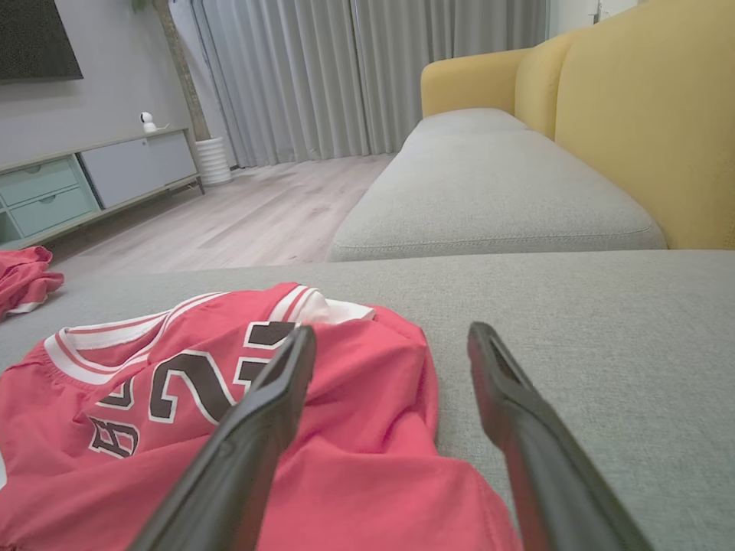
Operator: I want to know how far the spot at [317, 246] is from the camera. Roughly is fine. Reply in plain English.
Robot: Measured from the camera, the spot at [317, 246] is 1.6m away.
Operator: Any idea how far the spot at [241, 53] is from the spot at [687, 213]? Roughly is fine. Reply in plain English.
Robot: The spot at [241, 53] and the spot at [687, 213] are 4.0m apart.
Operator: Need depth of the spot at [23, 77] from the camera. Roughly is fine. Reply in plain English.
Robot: The spot at [23, 77] lies at roughly 2.1m from the camera.
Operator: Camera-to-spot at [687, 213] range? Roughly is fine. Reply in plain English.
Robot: The distance from the camera to the spot at [687, 213] is 0.5m.
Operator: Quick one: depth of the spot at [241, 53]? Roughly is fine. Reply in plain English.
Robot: The spot at [241, 53] has a depth from the camera of 3.6m.
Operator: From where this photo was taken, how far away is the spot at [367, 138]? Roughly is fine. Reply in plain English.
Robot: The spot at [367, 138] is at a depth of 3.7m.
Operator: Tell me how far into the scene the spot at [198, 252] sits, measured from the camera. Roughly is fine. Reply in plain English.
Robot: From where the picture was taken, the spot at [198, 252] is about 1.8m away.
